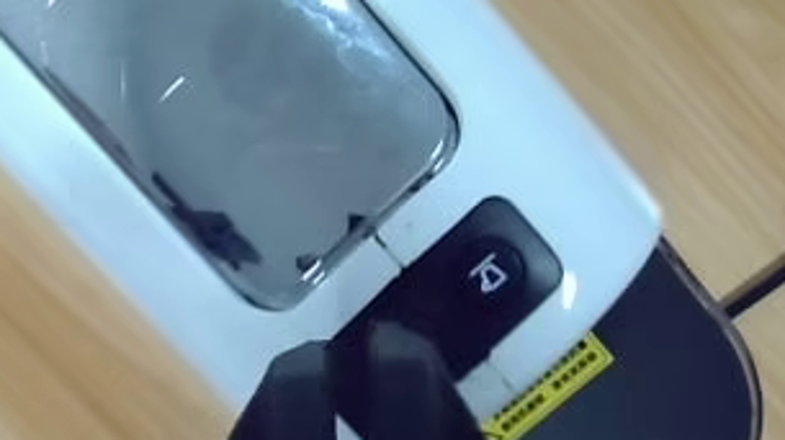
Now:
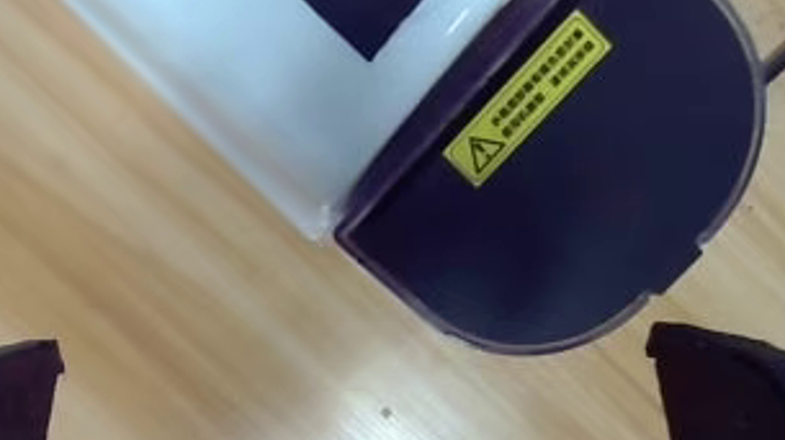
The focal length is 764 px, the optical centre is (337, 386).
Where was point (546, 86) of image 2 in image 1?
[548, 389]
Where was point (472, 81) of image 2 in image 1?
hidden
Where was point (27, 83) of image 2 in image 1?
hidden
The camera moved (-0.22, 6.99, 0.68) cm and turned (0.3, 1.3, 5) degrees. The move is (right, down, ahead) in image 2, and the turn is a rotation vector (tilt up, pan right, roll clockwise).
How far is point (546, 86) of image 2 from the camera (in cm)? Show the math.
Same point in image 1: (548, 389)
Lens distortion: small
With the camera's turn undone = (548, 389) rotated by (-0.3, -1.3, -5) degrees = (529, 375)
Disparity in y = 375 - 86 = 289 px
Pixels from centre = 375 - 386 = -11 px
Depth = (focal length * move down - pixels from centre * move ahead) / disparity = (764 * 6.99 - (-11) * 0.68) / 289 = (5340.36 - (-7.48)) / 289 = 5347.84 / 289 = 18.5 cm
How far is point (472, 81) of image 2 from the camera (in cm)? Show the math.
Same point in image 1: hidden, so can't triangulate
Estimated depth ~ 18.4 cm
